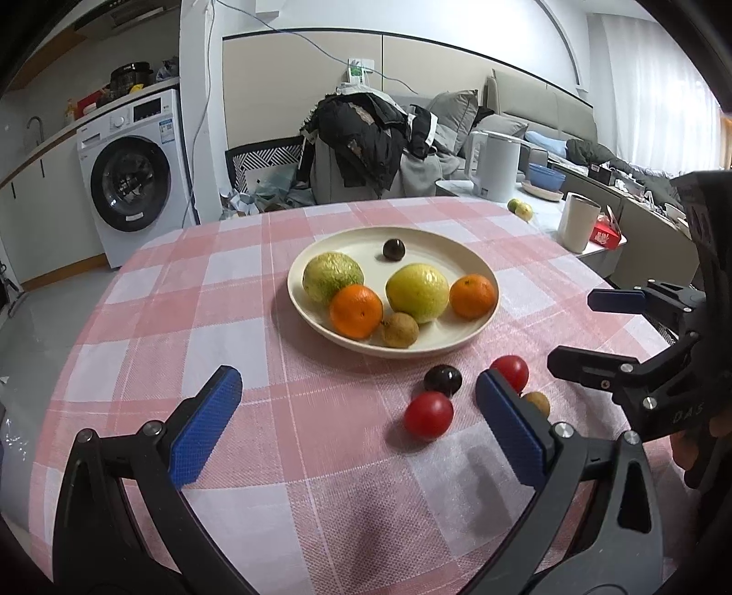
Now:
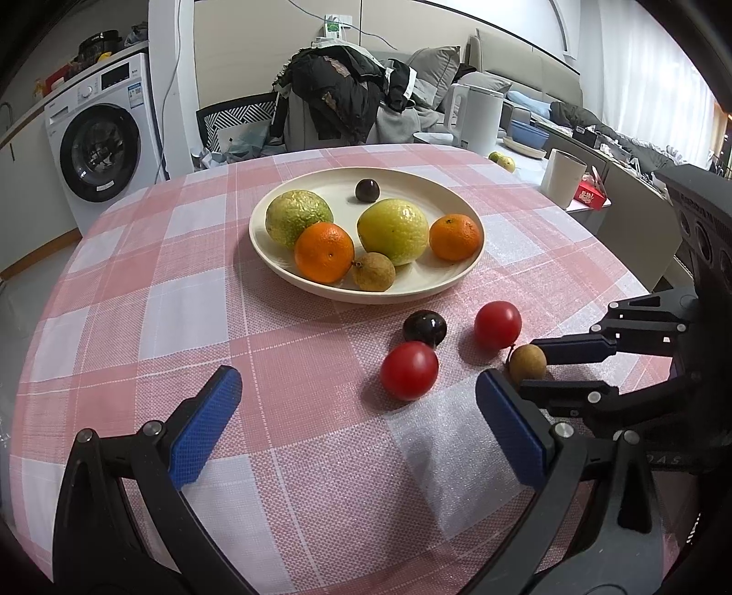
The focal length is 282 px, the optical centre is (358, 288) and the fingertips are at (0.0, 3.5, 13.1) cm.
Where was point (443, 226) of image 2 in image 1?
[462, 287]
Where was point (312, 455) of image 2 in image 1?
[341, 485]
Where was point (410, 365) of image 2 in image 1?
[429, 410]
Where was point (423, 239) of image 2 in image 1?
[444, 300]
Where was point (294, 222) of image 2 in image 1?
[329, 282]
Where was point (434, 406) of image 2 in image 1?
[449, 446]
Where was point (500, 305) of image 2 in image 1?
[510, 358]
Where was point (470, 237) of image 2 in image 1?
[486, 296]
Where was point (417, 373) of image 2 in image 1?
[434, 417]
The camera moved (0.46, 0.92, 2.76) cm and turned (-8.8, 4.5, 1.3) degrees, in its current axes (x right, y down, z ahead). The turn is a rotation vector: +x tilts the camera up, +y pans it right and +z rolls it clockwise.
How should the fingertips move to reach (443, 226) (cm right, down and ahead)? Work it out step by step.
In image 1: (462, 287)
Lens distortion: too large to triangulate
Estimated depth ~ 21.4 cm
Right of the camera ~ 6.8 cm
Down from the camera ~ -4.9 cm
From the fingertips = (right, down, depth) - fingertips = (6.8, -4.9, 21.4) - (0.0, 3.5, 13.1) = (6.8, -8.4, 8.3) cm
Between the fingers? no
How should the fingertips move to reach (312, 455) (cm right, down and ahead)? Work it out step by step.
In image 1: (341, 485)
Lens distortion: too large to triangulate
Estimated depth ~ 12.3 cm
Right of the camera ~ -2.3 cm
Down from the camera ~ 8.4 cm
From the fingertips = (right, down, depth) - fingertips = (-2.3, 8.4, 12.3) - (0.0, 3.5, 13.1) = (-2.3, 4.9, -0.8) cm
Between the fingers? no
